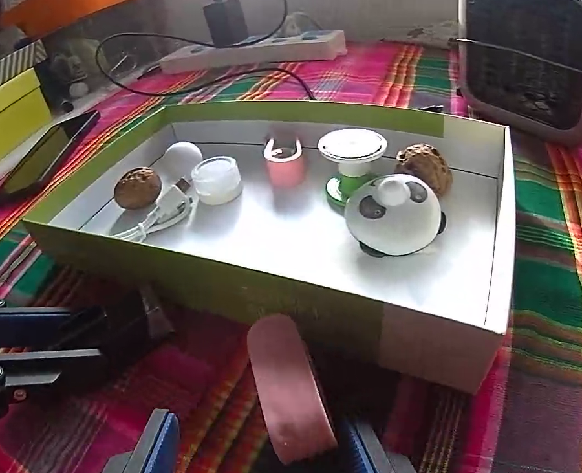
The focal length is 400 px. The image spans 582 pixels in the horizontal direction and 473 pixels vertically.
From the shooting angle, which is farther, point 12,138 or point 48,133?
point 12,138

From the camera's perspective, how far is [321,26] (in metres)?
0.572

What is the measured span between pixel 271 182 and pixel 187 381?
0.131 m

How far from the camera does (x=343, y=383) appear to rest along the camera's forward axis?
13.2 centimetres

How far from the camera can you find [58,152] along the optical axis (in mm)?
344

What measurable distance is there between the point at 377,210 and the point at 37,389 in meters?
0.155

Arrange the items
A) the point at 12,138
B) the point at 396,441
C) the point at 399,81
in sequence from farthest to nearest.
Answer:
the point at 12,138
the point at 399,81
the point at 396,441

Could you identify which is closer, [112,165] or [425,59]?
[112,165]

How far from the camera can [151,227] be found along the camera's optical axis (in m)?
0.211

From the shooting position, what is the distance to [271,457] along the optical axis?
0.372 ft

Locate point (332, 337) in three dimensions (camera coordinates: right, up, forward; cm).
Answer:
(1.5, -3.4, 13.3)

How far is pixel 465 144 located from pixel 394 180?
0.074 meters

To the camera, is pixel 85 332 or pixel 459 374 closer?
pixel 459 374

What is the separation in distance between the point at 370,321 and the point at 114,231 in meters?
0.170

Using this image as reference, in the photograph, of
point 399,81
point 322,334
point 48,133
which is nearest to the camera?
point 322,334

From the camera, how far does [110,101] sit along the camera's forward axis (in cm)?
48.9

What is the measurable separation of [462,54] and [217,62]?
13.28 inches

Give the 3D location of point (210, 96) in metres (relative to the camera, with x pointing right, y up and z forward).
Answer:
(-0.080, 0.150, 0.397)

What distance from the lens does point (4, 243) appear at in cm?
25.5

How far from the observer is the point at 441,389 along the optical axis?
0.407ft

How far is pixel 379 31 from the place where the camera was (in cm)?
54.2

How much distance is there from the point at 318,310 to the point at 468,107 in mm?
264

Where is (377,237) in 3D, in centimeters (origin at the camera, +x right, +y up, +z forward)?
(3.8, 0.0, 17.2)
